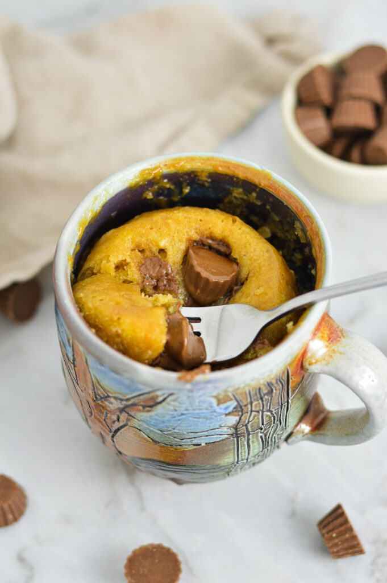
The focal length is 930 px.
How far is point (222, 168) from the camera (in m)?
0.343
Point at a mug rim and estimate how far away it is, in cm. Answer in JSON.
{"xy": [137, 366], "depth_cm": 28.6}
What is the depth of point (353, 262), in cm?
44.8
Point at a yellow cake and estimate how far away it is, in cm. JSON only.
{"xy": [162, 292], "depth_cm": 33.8}
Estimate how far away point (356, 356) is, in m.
0.301
